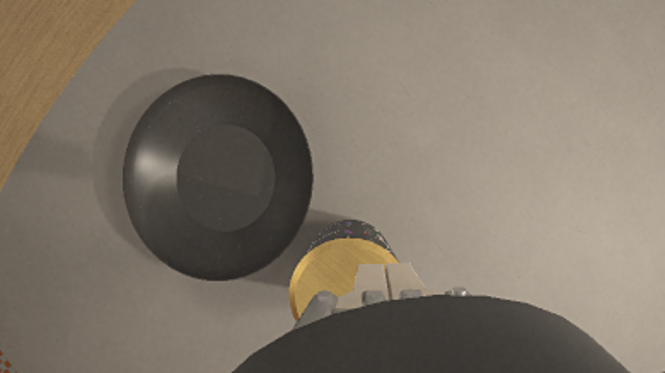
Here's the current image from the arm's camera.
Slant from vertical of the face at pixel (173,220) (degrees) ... 51
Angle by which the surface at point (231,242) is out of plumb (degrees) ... 52
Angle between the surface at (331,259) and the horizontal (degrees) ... 2
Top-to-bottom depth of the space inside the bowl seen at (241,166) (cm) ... 3.4
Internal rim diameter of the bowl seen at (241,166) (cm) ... 15.9
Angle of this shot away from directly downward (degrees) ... 3
